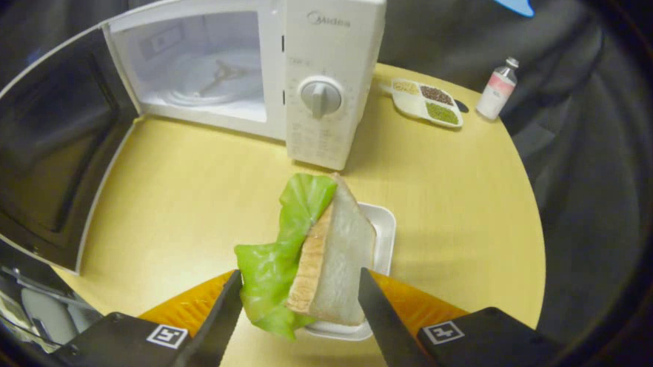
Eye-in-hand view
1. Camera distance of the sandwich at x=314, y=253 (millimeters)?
About 133 mm.
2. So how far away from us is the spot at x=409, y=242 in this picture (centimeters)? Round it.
Somewhere near 26 cm.
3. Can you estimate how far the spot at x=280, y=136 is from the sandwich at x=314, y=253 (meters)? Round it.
The distance is about 0.24 m.
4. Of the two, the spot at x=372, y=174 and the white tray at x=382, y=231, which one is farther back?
My answer is the spot at x=372, y=174.
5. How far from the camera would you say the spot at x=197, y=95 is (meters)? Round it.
It's roughly 0.32 m from the lens.
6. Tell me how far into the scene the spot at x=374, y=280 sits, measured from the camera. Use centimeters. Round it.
Estimated at 13 cm.
